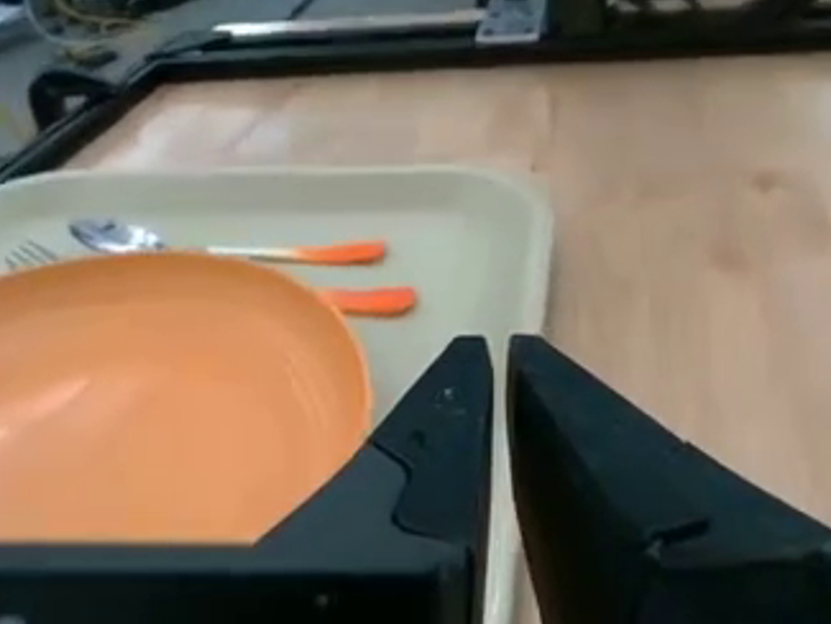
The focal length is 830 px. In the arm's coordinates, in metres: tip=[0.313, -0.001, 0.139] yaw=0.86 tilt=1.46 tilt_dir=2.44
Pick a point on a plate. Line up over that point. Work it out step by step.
Plate: pixel (111, 400)
Spot straight below the gripper: below the picture
Offset right in the picture ≈ -0.156 m
Offset up in the picture ≈ 0.190 m
Picture right, in the arm's axes = (cos(yaw), sin(yaw)) = (cos(0.86), sin(0.86)) = (0.652, 0.758)
Picture up, in the arm's axes = (-sin(yaw), cos(yaw)) = (-0.758, 0.652)
Move = offset right · picture right + offset up · picture up = -0.156 · (0.652, 0.758) + 0.190 · (-0.758, 0.652) = (-0.246, 0.006) m
Goal = tip + move = (0.313, -0.001) + (-0.246, 0.006) = (0.067, 0.005) m
Distance to move = √((-0.246)² + 0.006²) = 0.246 m
Lined up already (within 0.02 m)? 0.246 ≥ 0.02, so no
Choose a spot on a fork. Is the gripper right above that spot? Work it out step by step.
Fork: pixel (372, 303)
Spot straight below the gripper: below the picture
Offset right in the picture ≈ -0.048 m
Offset up in the picture ≈ 0.243 m
Picture right, in the arm's axes = (cos(yaw), sin(yaw)) = (cos(0.86), sin(0.86)) = (0.652, 0.758)
Picture up, in the arm's axes = (-sin(yaw), cos(yaw)) = (-0.758, 0.652)
Move = offset right · picture right + offset up · picture up = -0.048 · (0.652, 0.758) + 0.243 · (-0.758, 0.652) = (-0.215, 0.122) m
Goal = tip + move = (0.313, -0.001) + (-0.215, 0.122) = (0.098, 0.121) m
Distance to move = √((-0.215)² + 0.122²) = 0.247 m
Lined up (within 0.02 m)? 0.247 ≥ 0.02, so no
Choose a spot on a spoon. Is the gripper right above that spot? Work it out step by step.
Spoon: pixel (98, 234)
Spot straight below the gripper: below the picture
Offset right in the picture ≈ -0.208 m
Offset up in the picture ≈ 0.330 m
Picture right, in the arm's axes = (cos(yaw), sin(yaw)) = (cos(0.86), sin(0.86)) = (0.652, 0.758)
Picture up, in the arm's axes = (-sin(yaw), cos(yaw)) = (-0.758, 0.652)
Move = offset right · picture right + offset up · picture up = -0.208 · (0.652, 0.758) + 0.330 · (-0.758, 0.652) = (-0.386, 0.057) m
Goal = tip + move = (0.313, -0.001) + (-0.386, 0.057) = (-0.073, 0.056) m
Distance to move = √((-0.386)² + 0.057²) = 0.390 m
Lined up (within 0.02 m)? 0.390 ≥ 0.02, so no
